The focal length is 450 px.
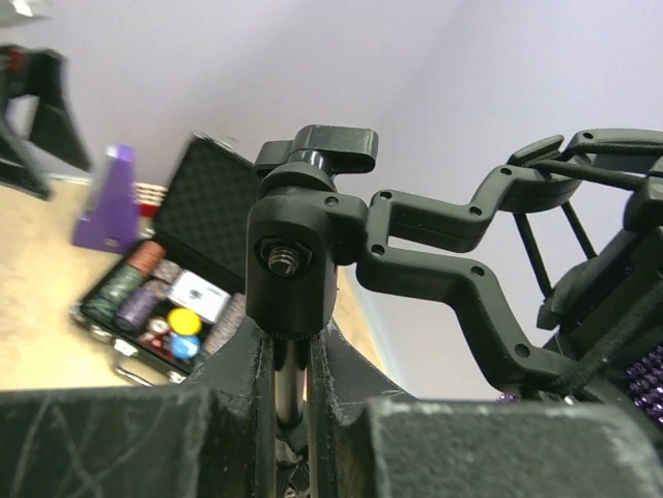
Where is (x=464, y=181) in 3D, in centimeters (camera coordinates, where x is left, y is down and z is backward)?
(-24.4, -12.5, -85.6)

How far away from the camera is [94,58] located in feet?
2.400

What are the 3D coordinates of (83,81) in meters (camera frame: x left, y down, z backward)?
(0.435, -0.293, -0.754)

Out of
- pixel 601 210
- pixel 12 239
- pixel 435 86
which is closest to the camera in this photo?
pixel 601 210

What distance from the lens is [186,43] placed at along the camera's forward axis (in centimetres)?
76.5

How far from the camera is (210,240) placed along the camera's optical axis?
819 millimetres

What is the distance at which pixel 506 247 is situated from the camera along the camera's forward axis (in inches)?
30.48

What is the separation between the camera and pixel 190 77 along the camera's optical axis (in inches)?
32.11

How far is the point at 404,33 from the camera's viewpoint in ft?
2.929

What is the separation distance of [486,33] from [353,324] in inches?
24.11

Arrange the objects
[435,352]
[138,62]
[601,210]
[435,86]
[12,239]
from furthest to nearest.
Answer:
[435,86] > [435,352] > [138,62] > [12,239] > [601,210]

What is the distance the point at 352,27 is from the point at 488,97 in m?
0.279

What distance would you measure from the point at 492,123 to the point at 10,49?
2.352 feet

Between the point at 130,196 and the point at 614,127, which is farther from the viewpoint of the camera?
the point at 130,196

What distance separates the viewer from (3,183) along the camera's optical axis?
38.8 cm

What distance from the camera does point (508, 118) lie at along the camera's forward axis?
0.791m

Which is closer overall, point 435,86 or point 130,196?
point 130,196

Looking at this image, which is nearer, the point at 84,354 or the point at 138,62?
the point at 84,354

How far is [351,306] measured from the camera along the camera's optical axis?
0.996 m

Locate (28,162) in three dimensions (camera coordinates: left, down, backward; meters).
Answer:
(0.272, -0.078, -0.382)

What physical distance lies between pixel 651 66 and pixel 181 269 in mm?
769

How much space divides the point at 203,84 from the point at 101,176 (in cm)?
27.7
